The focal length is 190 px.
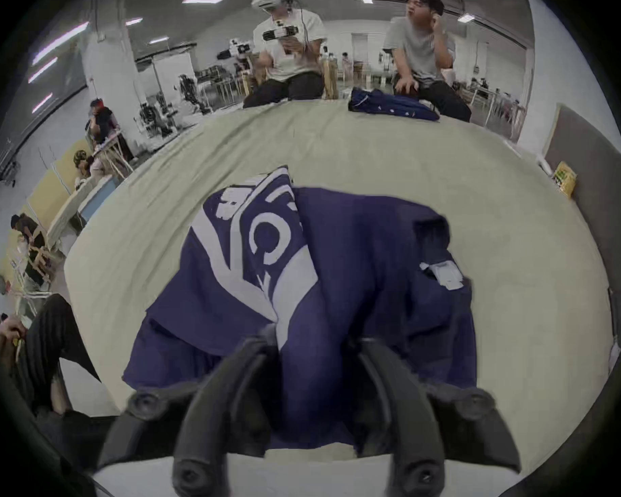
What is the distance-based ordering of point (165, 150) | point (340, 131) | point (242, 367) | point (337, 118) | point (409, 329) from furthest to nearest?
1. point (165, 150)
2. point (337, 118)
3. point (340, 131)
4. point (409, 329)
5. point (242, 367)

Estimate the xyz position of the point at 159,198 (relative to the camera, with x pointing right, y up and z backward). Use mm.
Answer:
(-332, 110, -331)

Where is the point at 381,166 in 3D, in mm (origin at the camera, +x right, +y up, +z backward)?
(119, 136, -290)

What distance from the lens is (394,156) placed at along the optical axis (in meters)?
0.31

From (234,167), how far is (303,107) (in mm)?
480

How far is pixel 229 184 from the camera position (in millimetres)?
306

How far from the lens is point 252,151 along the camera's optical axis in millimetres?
378

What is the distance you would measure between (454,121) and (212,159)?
0.86 m

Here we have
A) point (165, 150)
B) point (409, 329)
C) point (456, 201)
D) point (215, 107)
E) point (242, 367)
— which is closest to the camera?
point (242, 367)

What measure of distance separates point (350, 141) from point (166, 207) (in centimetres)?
39.5

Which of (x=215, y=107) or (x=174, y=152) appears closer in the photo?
(x=174, y=152)

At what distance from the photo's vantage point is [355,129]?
403mm

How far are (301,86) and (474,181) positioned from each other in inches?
38.03

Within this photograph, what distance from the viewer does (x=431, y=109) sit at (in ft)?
1.59

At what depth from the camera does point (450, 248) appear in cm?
18.6

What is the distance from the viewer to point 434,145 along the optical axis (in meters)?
0.34

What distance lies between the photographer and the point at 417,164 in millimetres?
293

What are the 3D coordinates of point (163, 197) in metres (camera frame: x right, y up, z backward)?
(-0.320, 0.110, -0.330)

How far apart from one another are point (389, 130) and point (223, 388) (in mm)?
532

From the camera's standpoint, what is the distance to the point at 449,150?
1.082 feet

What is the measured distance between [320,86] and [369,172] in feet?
3.01

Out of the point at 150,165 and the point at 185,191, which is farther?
the point at 150,165

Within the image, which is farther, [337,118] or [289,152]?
[337,118]
